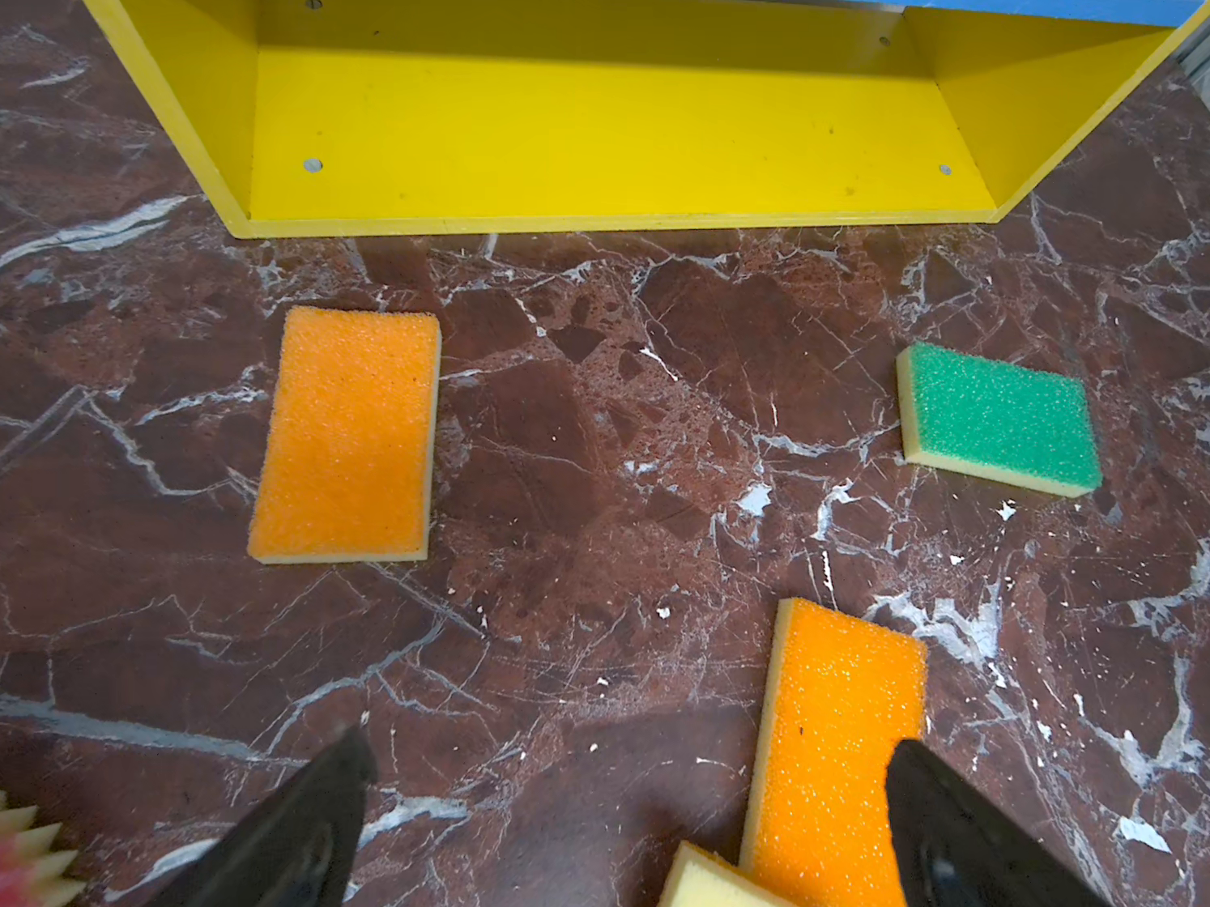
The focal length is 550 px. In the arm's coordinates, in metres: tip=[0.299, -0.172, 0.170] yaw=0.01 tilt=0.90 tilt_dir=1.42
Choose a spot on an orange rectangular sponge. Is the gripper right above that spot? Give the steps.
Orange rectangular sponge: at (343, 507)
Where the gripper would land: (552, 739)
Gap right in the image ≈ -0.098 m
Gap up in the image ≈ 0.087 m
Image right, in the arm's axes = (cos(yaw), sin(yaw)) = (cos(0.01), sin(0.01)) = (1.000, 0.010)
Image up, in the arm's axes = (-sin(yaw), cos(yaw)) = (-0.010, 1.000)
Move = gap right × image right + gap up × image up = -0.098 × (1.000, 0.010) + 0.087 × (-0.010, 1.000) = (-0.099, 0.086) m
Goal = tip + move = (0.299, -0.172) + (-0.099, 0.086) = (0.200, -0.086) m
Distance to move = √((-0.099)² + 0.086²) = 0.131 m
Lined up (within 0.02 m)? 0.131 ≥ 0.02, so no
